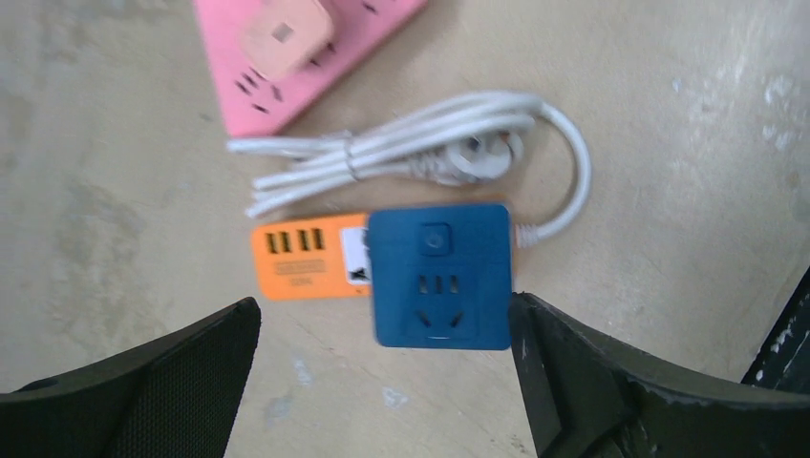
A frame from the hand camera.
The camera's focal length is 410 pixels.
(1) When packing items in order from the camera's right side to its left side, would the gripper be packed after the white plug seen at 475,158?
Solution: Yes
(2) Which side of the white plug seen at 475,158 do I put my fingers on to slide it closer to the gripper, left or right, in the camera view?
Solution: Right
